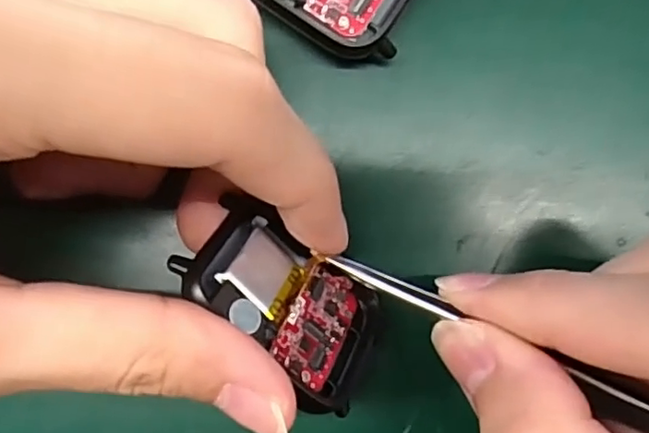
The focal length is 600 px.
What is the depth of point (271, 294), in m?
0.129
